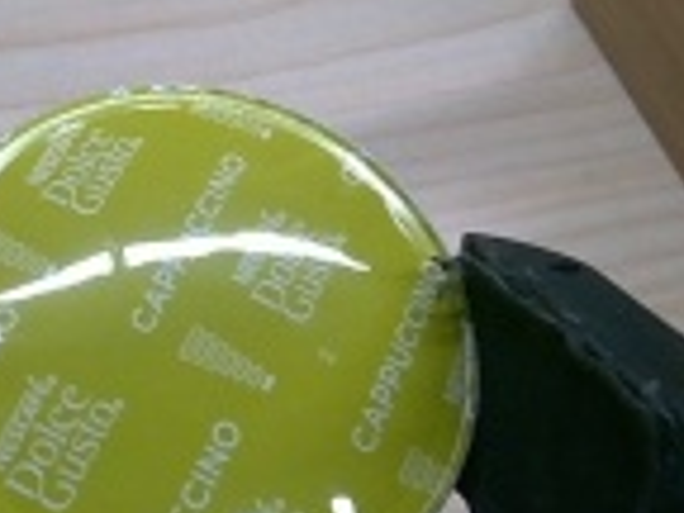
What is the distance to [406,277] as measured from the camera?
0.093 metres

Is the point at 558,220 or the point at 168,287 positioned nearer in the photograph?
the point at 168,287

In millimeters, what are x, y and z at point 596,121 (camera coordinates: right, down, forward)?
(45, -25, 204)

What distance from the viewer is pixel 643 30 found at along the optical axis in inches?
7.96

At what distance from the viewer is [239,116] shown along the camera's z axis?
0.096 meters

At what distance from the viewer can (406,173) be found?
0.618ft

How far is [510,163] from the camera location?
19.5cm

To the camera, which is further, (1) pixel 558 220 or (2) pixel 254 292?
(1) pixel 558 220

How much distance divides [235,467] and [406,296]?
22 mm

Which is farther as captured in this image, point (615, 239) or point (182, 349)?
point (615, 239)

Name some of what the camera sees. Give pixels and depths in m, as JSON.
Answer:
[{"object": "yellow-green coffee capsule", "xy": [192, 349], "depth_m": 0.083}]

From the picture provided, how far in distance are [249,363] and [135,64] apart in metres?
0.117

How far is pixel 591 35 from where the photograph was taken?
21.4 centimetres

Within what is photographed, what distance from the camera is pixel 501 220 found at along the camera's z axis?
187mm

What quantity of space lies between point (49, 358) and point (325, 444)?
0.075 feet

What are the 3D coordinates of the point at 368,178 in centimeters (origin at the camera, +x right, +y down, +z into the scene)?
(0.2, -0.7, 9.6)

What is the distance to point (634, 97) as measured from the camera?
20.7 cm

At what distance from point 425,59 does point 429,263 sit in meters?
0.116
